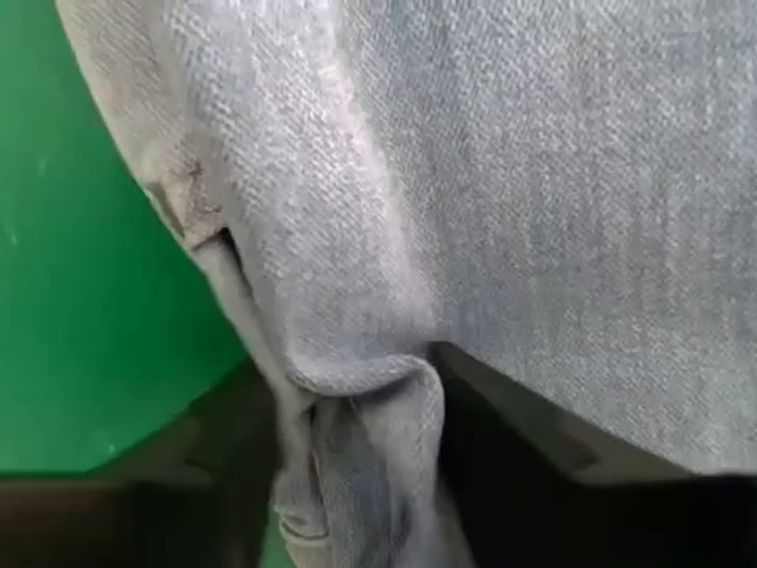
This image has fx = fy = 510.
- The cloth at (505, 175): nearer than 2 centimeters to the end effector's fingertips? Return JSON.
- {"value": false}
